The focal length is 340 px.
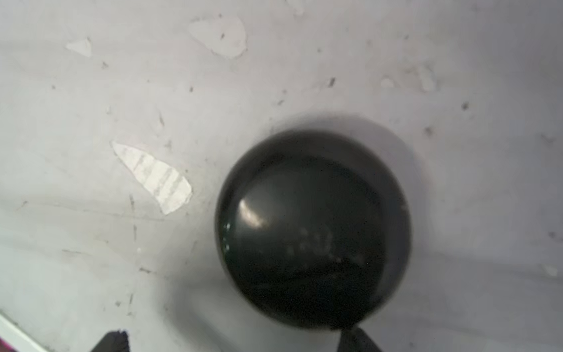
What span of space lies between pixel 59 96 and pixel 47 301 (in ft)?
0.231

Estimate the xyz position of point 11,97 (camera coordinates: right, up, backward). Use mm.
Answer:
(-92, 25, -101)

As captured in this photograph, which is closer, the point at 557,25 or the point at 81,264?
the point at 557,25

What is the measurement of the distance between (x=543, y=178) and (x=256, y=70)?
7.9 centimetres

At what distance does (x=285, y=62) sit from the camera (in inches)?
3.74

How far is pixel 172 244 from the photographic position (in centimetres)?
10.8

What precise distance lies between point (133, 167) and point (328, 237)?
0.064m

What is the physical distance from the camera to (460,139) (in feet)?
0.318

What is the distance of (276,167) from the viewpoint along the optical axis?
86mm

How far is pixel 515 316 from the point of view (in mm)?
105

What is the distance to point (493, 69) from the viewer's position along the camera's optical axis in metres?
0.093

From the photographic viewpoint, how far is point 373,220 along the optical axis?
0.086m

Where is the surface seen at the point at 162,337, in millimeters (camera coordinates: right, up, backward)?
(-41, -52, -114)

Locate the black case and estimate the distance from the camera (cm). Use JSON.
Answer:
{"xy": [312, 229], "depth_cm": 8.6}

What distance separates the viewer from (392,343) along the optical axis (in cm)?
10.9

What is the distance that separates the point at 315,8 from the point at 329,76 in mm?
18
